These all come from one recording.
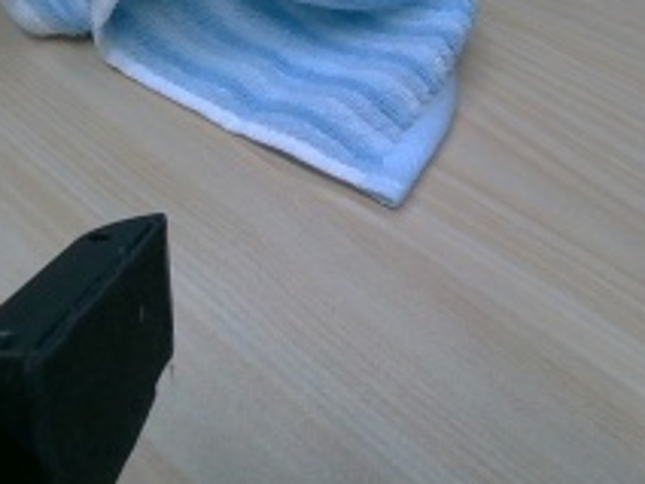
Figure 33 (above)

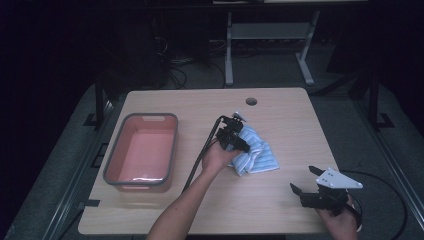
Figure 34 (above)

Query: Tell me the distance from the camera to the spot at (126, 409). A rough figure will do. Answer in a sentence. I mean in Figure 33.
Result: The z-distance from the camera to the spot at (126, 409) is 86 mm.
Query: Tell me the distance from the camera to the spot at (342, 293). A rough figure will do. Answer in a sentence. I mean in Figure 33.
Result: Seen from the camera, the spot at (342, 293) lies at a depth of 176 mm.
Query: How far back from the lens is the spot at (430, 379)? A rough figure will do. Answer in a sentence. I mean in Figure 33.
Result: The picture puts the spot at (430, 379) at a depth of 163 mm.
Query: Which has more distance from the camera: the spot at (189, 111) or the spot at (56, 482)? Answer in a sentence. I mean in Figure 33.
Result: Comparing the spot at (56, 482) with the spot at (189, 111), the object at greater depth is the spot at (189, 111).
